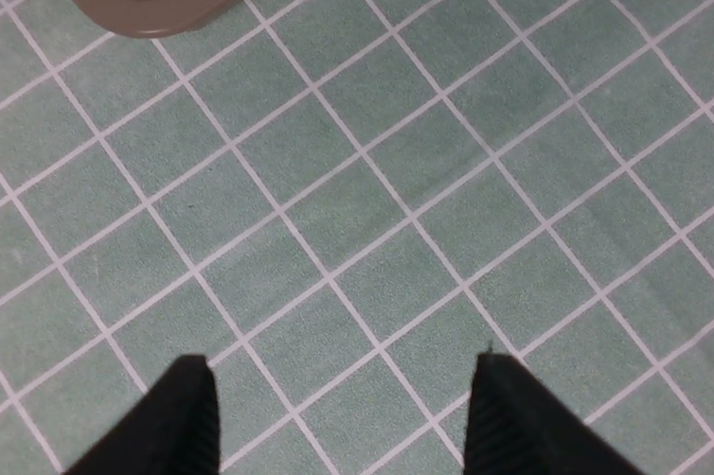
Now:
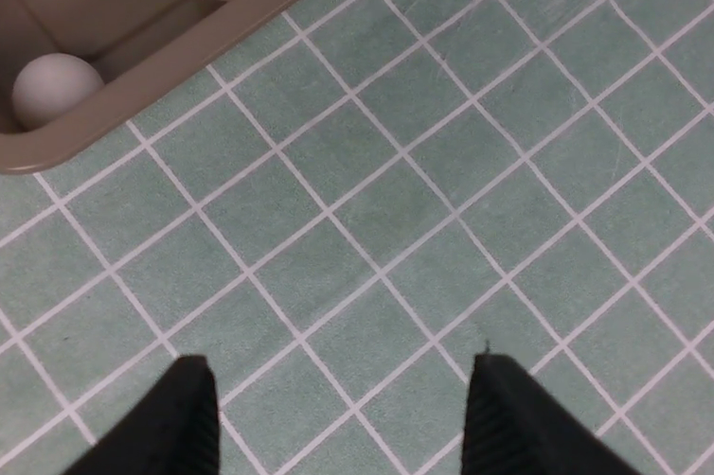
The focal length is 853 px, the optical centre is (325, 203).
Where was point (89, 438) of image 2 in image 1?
[213, 299]
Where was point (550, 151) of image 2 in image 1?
[679, 38]
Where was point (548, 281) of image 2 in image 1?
[669, 170]
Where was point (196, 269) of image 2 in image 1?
[312, 146]
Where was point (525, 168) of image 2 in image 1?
[651, 55]
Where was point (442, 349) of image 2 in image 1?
[555, 234]
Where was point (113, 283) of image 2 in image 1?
[233, 157]
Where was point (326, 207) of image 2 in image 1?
[440, 90]
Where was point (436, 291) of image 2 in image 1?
[550, 177]
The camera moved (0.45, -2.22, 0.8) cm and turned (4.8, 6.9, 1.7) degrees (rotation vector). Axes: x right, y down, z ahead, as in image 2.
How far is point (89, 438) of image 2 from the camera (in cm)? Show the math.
Match in image 1: (213, 299)
Lens distortion: small
With the camera's turn undone = (213, 299) rotated by (-4.8, -6.9, -1.7) degrees = (108, 380)
Parallax in y = 380 - 438 = -58 px
Pixels from centre = 380 - 203 = 177 px
Depth = (focal length · move down - pixels from centre · move ahead) / parallax = (853 · (-2.22) - 177 · 0.8) / (-58) = (-1893.66 - 141.6) / (-58) = -2035.26 / (-58) = 35.1 cm
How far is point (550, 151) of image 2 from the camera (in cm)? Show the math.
Match in image 1: (679, 38)
Lens distortion: small
With the camera's turn undone = (679, 38) rotated by (-4.8, -6.9, -1.7) degrees = (556, 108)
Parallax in y = 108 - 151 = -43 px
Pixels from centre = 108 - 203 = -95 px
Depth = (focal length · move down - pixels from centre · move ahead) / parallax = (853 · (-2.22) - (-95) · 0.8) / (-43) = (-1893.66 - (-76)) / (-43) = -1817.66 / (-43) = 42.3 cm
